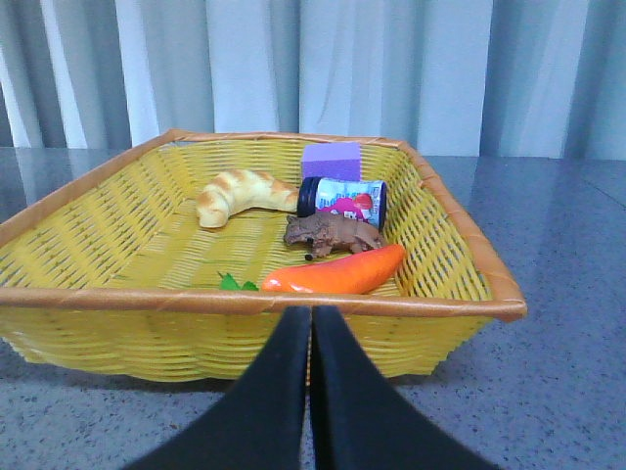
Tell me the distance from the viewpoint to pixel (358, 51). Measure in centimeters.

66.0

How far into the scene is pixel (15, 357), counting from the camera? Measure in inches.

11.5

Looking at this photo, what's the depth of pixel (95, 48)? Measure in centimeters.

70.7

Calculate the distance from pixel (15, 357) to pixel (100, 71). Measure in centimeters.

54.5

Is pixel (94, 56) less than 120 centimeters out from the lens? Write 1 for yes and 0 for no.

1

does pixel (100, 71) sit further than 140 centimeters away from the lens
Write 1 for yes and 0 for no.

0

